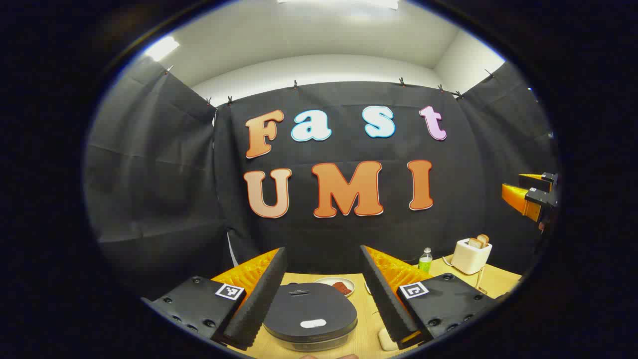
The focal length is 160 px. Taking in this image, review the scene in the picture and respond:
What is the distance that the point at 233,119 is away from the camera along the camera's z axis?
37.75 inches

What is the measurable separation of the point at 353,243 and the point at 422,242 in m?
0.418

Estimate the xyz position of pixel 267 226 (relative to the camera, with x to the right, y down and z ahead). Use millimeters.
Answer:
(-301, 283, 848)

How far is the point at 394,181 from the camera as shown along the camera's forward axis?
0.763m

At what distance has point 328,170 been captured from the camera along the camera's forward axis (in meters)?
0.797

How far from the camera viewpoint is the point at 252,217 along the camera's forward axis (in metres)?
0.894

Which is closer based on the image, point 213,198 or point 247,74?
point 213,198

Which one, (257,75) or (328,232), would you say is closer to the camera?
(328,232)

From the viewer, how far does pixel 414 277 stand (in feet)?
0.240

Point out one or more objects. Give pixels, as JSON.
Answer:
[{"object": "rice cooker", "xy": [310, 315]}, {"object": "small plate", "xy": [335, 284]}]

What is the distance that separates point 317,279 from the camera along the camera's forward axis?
684 millimetres

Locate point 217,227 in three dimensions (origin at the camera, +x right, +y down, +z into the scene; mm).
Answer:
(-678, 335, 863)

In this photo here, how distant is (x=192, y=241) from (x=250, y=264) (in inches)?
33.73

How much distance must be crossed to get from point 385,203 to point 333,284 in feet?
1.719

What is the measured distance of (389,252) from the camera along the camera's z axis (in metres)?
0.737

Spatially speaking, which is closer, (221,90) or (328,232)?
(328,232)

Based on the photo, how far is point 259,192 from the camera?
869mm

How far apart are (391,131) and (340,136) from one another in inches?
11.40
